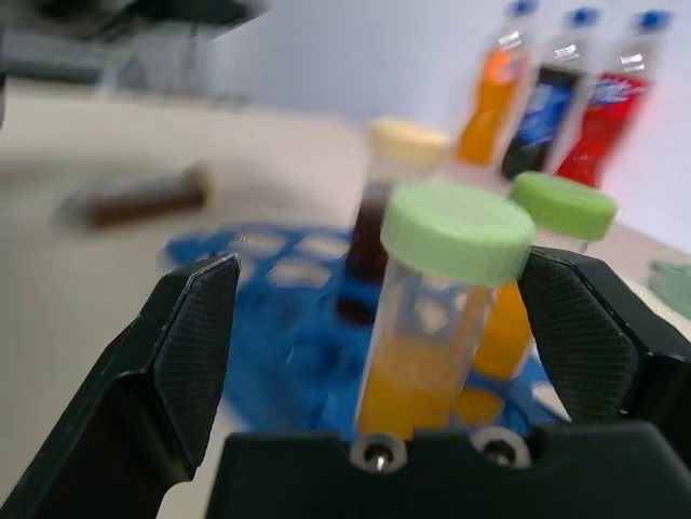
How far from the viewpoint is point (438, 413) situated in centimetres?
12.3

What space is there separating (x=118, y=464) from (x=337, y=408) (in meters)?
0.090

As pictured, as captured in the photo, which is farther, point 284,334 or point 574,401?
point 284,334

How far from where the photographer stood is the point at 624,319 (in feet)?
0.213

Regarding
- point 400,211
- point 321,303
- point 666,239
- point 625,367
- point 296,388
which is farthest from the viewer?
point 666,239

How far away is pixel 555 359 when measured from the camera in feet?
0.272

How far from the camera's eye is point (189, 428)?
0.227 ft

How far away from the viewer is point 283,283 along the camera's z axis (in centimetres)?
19.7

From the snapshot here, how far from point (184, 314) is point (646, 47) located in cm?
64.3

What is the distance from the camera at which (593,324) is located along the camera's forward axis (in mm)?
71

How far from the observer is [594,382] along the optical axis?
0.229 feet

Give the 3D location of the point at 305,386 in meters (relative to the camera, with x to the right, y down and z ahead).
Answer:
(-0.012, 0.045, 0.149)

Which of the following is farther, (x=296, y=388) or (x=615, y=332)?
(x=296, y=388)

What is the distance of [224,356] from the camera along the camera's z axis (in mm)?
90

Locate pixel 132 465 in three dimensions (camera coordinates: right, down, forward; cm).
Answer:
(-3.0, 3.0, 6.1)

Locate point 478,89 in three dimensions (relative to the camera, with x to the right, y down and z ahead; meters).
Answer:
(0.221, -0.268, 0.673)

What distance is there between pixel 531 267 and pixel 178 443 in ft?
0.258

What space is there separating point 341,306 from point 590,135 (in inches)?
20.71

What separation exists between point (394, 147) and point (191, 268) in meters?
0.117

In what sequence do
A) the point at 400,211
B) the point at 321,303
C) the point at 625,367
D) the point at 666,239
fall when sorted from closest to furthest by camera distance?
the point at 625,367, the point at 400,211, the point at 321,303, the point at 666,239

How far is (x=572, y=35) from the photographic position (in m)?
0.566

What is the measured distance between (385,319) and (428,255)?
28 mm

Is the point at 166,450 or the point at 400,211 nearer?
the point at 166,450
